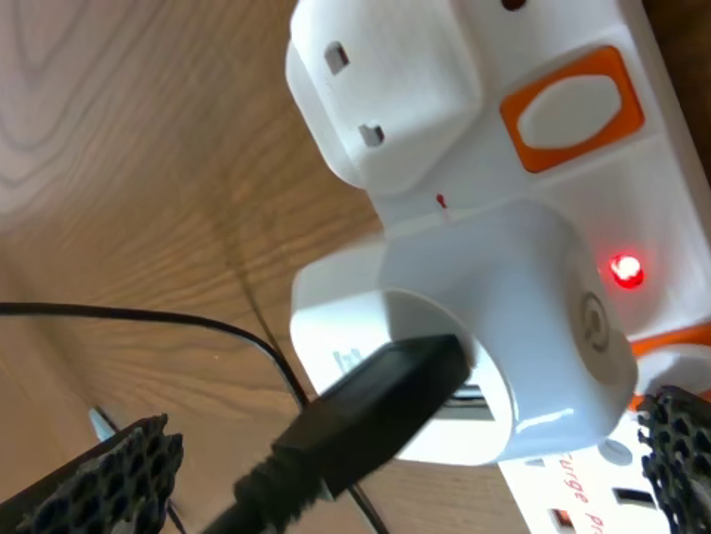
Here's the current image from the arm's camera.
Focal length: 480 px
Query: How far above or below the gripper's pointing line does the white adapter sit in the in-hand camera?
[1] down by 0.031 m [2] up by 0.031 m
Result: 2
Query: How far above or below the gripper's pointing line does the red light sit in the in-hand camera?
[1] down by 0.033 m [2] up by 0.033 m
Result: 2
Query: How far above or below the gripper's pointing line does the socket sit in the in-hand camera?
[1] down by 0.048 m [2] up by 0.048 m
Result: 2
Query: How far above or below the gripper's pointing line does the black plug sit in the in-hand camera?
[1] up by 0.028 m [2] down by 0.028 m
Result: 1
Query: Sideways, where's the red light compared to the fingertips?
[1] right by 0.044 m [2] left by 0.044 m
Result: 1
Query: Should the jaws be shifted right to match up with the white adapter?
[1] Yes [2] No
Result: 1
Query: What advance is still needed to bring the fingertips level with the socket?
Result: 0.010 m.
Query: Tell me whether the jaws would still fall short of the red light once pushed 0.02 m along their axis.
[1] Yes [2] No
Result: 2
